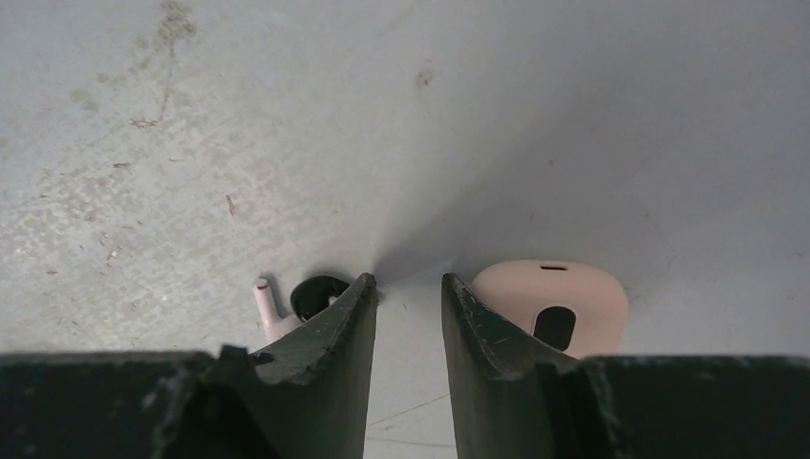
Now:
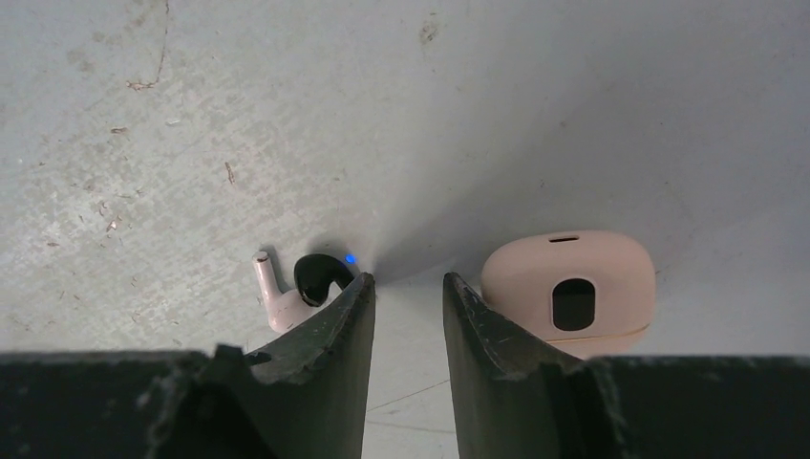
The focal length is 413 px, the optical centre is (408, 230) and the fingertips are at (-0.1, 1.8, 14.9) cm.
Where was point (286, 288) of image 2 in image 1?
[285, 313]
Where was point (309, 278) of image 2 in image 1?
[308, 302]
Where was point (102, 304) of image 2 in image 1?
[101, 329]
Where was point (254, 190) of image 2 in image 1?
[255, 221]
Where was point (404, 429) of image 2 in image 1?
[399, 444]
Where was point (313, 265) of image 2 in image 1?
[312, 285]
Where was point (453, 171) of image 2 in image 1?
[447, 203]
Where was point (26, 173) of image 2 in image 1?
[26, 205]
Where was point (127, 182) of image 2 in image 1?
[128, 213]
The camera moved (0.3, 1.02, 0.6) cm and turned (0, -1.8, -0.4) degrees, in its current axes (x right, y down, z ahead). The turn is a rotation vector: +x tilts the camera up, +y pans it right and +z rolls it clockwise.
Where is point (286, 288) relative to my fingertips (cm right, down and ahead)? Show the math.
Same point in image 1: (285, 313)
Lens distortion: small
Corrected for the turn = (285, 313) rotated by (0, 1.8, 0.4) degrees = (298, 311)
Disparity in y = 311 - 288 = 23 px
Pixels from centre = 311 - 230 = 81 px
Depth = (focal length * move down - pixels from centre * move ahead) / disparity = (413 * 1.02 - 81 * 0.6) / 23 = (421.26 - 48.6) / 23 = 372.66 / 23 = 16.2 cm
Right of the camera = (x - centre x) * depth / focal length = (286 - 408) * 16.2 / 413 = -4.8 cm
Down from the camera = (y - centre y) * depth / focal length = (288 - 230) * 16.2 / 413 = 2.3 cm
From the fingertips = (right, down, depth) - fingertips = (-4.8, 2.3, 16.2) - (-0.1, 1.8, 14.9) = (-4.7, 0.5, 1.3) cm
Between the fingers? maybe
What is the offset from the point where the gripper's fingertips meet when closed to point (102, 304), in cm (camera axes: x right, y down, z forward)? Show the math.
Same point in image 1: (101, 329)
Lens distortion: small
Corrected for the turn = (101, 329) rotated by (0, 1.8, 0.4) degrees = (120, 325)
Disparity in y = 325 - 304 = 21 px
Pixels from centre = 325 - 230 = 95 px
Depth = (focal length * move down - pixels from centre * move ahead) / disparity = (413 * 1.02 - 95 * 0.6) / 21 = (421.26 - 57) / 21 = 364.26 / 21 = 17.3 cm
Right of the camera: about -13.0 cm
Down from the camera: about 3.2 cm
From the fingertips = (right, down, depth) - fingertips = (-13.0, 3.2, 17.3) - (-0.1, 1.8, 14.9) = (-12.9, 1.4, 2.4) cm
Between the fingers? no
